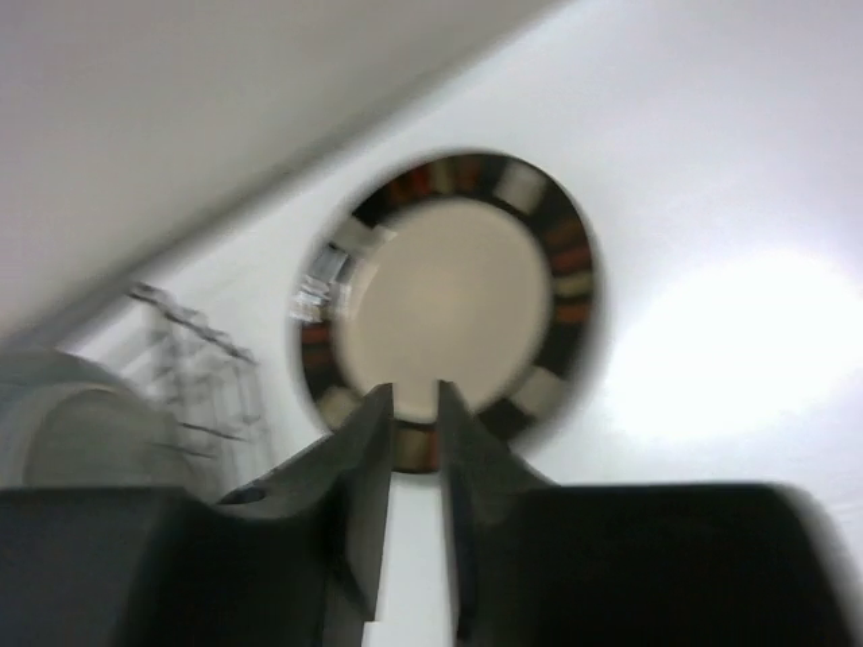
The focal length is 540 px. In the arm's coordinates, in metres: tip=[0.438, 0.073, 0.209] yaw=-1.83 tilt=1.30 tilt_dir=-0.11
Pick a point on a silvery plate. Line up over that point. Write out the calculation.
Silvery plate: at (445, 290)
Going straight down, the gripper lands at: (582, 470)
Error right in the picture ~ -0.076 m
Error up in the picture ~ 0.124 m
Picture right, in the arm's axes = (cos(yaw), sin(yaw)) = (cos(-1.83), sin(-1.83)) = (-0.256, -0.967)
Picture up, in the arm's axes = (-sin(yaw), cos(yaw)) = (0.967, -0.256)
Move = error right * picture right + error up * picture up = -0.076 * (-0.256, -0.967) + 0.124 * (0.967, -0.256) = (0.139, 0.042) m
New position = tip + move = (0.438, 0.073) + (0.139, 0.042) = (0.577, 0.115) m
Length of the move = sqrt(0.139**2 + 0.042**2) = 0.145 m
Already lined up (within 0.02 m)? 0.145 >= 0.02, so no
